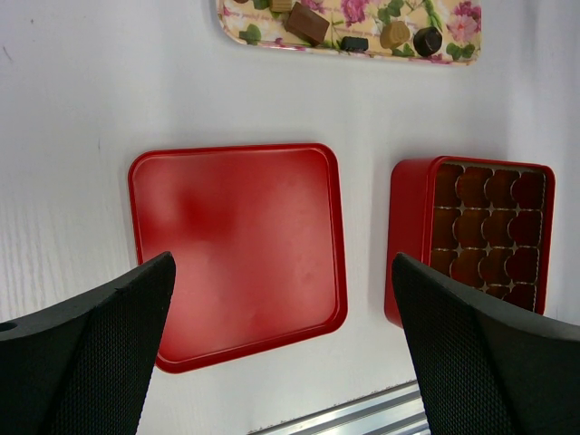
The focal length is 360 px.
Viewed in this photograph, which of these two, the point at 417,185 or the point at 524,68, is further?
the point at 524,68

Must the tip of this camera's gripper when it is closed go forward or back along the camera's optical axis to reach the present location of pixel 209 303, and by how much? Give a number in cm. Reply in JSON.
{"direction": "forward", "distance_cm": 16.1}

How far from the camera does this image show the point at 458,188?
1.158ft

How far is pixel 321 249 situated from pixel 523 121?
1.072 feet

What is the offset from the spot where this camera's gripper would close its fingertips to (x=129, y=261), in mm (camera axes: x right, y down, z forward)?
(-126, 15, 134)

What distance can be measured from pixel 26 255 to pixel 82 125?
0.338 feet

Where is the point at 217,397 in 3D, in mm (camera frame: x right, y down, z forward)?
(-67, 162, 322)

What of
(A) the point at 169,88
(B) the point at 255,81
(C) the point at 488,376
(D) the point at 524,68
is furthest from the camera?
(D) the point at 524,68

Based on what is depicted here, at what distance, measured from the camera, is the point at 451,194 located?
350 millimetres

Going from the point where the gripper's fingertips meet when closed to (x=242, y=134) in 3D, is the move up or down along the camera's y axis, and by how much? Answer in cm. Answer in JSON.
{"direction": "up", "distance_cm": 9.3}

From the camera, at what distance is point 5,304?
0.25 m

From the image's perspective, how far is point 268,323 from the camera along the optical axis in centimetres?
33.4

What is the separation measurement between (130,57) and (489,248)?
1.266 ft

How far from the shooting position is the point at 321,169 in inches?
13.45

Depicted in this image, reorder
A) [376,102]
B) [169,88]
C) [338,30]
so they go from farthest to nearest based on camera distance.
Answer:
[376,102] > [338,30] > [169,88]

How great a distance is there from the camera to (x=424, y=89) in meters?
0.39

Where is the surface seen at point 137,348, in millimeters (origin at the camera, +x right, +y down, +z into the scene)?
(-48, 41, 111)

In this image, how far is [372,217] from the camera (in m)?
0.37

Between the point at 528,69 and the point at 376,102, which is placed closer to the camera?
the point at 376,102

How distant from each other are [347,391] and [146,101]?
0.34 metres

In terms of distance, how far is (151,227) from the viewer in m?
0.29

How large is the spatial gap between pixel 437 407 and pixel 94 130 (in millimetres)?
280

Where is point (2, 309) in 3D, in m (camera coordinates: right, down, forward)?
(-0.207, 0.065, 0.253)

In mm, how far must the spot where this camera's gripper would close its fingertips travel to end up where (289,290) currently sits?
197

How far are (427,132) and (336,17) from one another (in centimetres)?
15.5

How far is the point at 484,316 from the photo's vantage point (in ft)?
0.27

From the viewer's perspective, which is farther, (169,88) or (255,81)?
(255,81)
